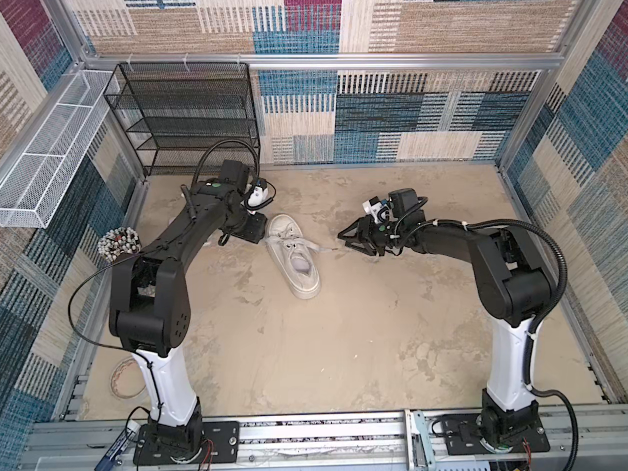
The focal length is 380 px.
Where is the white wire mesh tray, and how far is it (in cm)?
(44, 171), 75.0 cm
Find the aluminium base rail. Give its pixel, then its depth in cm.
(621, 452), 73.4 cm
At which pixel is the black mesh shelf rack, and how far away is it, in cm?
(181, 119), 111.9 cm
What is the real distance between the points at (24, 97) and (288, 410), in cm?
83.8
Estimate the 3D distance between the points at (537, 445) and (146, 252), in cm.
81.0
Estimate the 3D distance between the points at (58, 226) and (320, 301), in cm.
63.5
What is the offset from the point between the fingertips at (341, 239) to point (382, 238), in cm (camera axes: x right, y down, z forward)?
8.9, -1.0, -8.8
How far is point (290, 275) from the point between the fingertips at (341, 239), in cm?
16.5
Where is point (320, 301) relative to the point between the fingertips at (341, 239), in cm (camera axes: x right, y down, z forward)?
-5.7, 15.1, -3.8
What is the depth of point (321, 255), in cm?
102.2
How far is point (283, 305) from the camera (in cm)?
94.3
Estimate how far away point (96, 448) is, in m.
0.758
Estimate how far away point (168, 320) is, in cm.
50.3
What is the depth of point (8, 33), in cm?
72.9
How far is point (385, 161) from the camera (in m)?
1.265
